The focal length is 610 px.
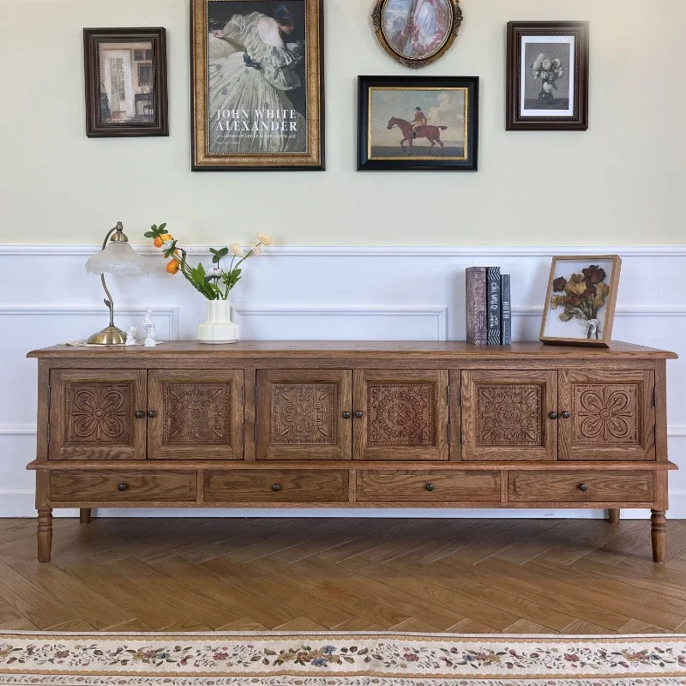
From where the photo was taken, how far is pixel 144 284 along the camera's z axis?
2.88 meters

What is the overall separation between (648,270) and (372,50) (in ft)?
5.40

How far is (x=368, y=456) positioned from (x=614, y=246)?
5.05 feet

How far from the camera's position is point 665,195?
283 centimetres

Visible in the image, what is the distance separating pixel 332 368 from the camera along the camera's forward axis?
233cm

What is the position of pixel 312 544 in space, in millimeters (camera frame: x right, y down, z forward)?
(-127, 840, 2525)

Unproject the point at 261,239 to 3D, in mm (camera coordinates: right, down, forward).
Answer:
(-361, -460, 2703)

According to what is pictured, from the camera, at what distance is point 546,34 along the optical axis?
278cm

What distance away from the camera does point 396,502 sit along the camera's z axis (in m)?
2.33

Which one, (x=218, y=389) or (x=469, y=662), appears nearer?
(x=469, y=662)

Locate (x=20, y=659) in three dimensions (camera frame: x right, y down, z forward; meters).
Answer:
(-0.89, 0.87, 1.67)

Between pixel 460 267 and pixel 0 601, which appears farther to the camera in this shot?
pixel 460 267

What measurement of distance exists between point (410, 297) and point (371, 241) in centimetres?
32

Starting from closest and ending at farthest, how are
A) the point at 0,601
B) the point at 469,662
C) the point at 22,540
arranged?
the point at 469,662, the point at 0,601, the point at 22,540

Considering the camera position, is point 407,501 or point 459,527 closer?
point 407,501

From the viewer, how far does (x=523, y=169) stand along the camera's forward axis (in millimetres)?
2840

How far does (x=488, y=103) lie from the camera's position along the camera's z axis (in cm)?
282

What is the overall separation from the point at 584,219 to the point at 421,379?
121 cm

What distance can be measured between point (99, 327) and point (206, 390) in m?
0.87

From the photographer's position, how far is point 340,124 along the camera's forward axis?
9.31ft

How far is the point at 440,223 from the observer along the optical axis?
286 centimetres

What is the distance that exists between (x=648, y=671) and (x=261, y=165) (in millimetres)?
2410

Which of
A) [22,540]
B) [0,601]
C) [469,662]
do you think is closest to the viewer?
[469,662]
